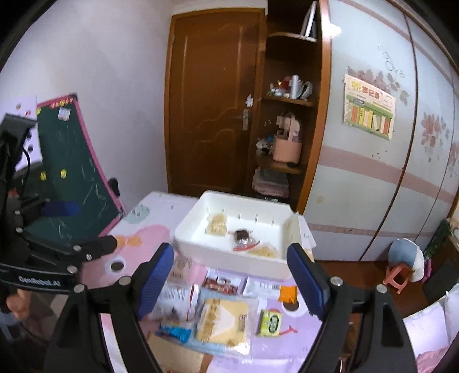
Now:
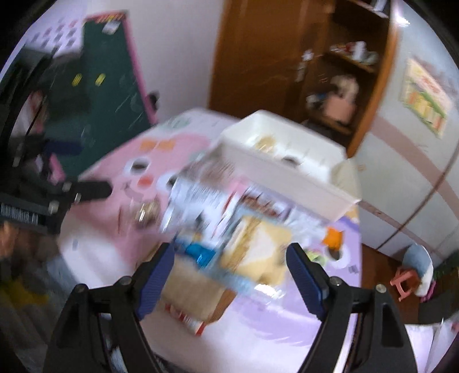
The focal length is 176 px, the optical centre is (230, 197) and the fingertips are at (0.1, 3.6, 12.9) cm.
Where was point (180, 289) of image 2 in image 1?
[173, 358]
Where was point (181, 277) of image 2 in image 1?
[172, 350]
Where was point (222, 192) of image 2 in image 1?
[185, 287]
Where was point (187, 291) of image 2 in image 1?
[178, 359]
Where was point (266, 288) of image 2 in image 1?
[235, 348]
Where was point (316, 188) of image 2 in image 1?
[261, 263]
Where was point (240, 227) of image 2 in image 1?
[205, 309]
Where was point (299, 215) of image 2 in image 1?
[254, 285]
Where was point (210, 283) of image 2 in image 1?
[193, 352]
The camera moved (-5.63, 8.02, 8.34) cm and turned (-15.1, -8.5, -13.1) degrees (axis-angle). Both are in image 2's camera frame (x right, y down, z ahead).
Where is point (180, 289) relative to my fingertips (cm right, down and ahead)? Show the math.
In image 1: (173, 358)
Lens distortion: too large to triangulate
Depth ≈ 18.7 cm
Right of the camera ≈ -6.0 cm
Down from the camera ≈ 11.1 cm
From the fingertips = (right, down, depth) - fingertips = (-6.0, 11.1, 18.7) - (0.1, 3.6, 12.9) = (-6.1, 7.5, 5.8) cm
Between the fingers? no
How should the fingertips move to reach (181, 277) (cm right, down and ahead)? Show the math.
In image 1: (172, 350)
Lens distortion: too large to triangulate
Depth ≈ 19.7 cm
Right of the camera ≈ -6.1 cm
Down from the camera ≈ 10.0 cm
From the fingertips = (right, down, depth) - fingertips = (-6.1, 10.0, 19.7) - (0.1, 3.6, 12.9) = (-6.2, 6.4, 6.8) cm
Between the fingers? no
